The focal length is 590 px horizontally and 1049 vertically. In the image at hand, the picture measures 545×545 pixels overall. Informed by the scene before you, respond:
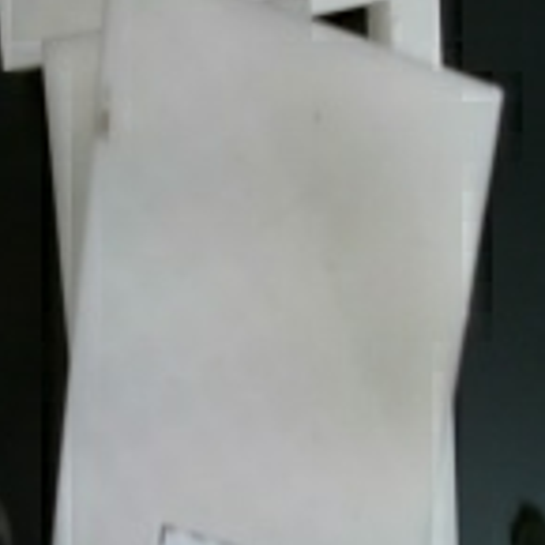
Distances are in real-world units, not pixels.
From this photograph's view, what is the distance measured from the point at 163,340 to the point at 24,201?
0.617 feet

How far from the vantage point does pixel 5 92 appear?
9.64 inches

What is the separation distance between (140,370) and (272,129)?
0.028m

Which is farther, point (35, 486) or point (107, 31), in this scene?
point (35, 486)

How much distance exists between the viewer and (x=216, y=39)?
0.272 ft

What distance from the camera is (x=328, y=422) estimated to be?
93mm

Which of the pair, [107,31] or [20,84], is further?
[20,84]

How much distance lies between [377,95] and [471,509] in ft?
0.788

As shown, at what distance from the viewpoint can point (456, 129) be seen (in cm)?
9.0

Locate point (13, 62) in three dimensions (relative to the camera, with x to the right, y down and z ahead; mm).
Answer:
(-98, -45, 216)

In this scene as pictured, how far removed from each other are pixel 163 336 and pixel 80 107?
4.8cm

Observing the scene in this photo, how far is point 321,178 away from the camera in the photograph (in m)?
0.088

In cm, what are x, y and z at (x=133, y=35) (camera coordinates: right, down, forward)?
(-1.9, -1.9, 8.2)

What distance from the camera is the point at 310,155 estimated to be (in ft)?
0.286

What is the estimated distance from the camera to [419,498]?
98 millimetres

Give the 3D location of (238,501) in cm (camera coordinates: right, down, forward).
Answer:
(-0.5, 2.0, 9.3)

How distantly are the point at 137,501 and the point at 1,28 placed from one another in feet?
0.536

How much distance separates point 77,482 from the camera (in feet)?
0.292

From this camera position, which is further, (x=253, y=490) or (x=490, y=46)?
(x=490, y=46)

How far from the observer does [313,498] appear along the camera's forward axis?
3.72 inches
